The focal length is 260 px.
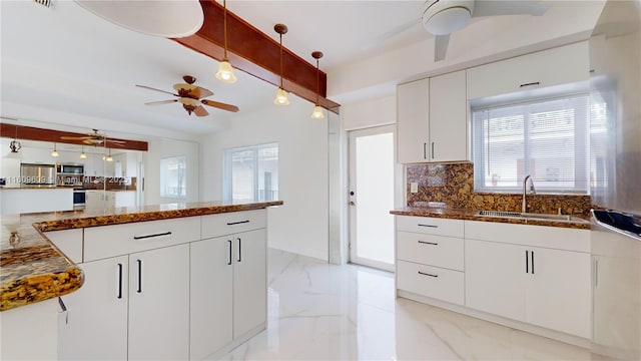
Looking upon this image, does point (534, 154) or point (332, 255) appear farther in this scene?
point (332, 255)

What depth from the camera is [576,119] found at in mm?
2324

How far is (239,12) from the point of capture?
2.19 metres

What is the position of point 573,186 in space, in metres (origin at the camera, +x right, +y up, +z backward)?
(2.32, -0.05, -2.36)

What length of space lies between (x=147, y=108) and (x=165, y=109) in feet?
0.88

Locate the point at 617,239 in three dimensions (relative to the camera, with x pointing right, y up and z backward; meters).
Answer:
(1.20, -0.24, -1.04)

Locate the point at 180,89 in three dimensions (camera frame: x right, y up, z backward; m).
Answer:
(-1.66, 1.08, -3.06)

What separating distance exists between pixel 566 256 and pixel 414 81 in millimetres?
2049

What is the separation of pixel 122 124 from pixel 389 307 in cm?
569

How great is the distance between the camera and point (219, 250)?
1.77m

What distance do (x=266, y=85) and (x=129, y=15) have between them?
3065 mm

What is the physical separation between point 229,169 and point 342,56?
12.7 feet

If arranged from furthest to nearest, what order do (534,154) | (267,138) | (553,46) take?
(267,138), (534,154), (553,46)

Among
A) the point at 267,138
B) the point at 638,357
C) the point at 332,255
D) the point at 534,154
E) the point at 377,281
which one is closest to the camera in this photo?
the point at 638,357

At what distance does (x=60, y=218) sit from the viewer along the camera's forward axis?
1.22 meters

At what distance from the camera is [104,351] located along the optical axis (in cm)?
129

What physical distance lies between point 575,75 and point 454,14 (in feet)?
4.57

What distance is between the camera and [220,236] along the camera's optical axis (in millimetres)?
1775

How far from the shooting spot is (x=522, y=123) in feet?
8.55

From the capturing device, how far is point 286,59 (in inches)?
110

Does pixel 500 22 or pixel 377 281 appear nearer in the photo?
pixel 500 22

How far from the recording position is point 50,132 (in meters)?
4.87

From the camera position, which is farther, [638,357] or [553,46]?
[553,46]
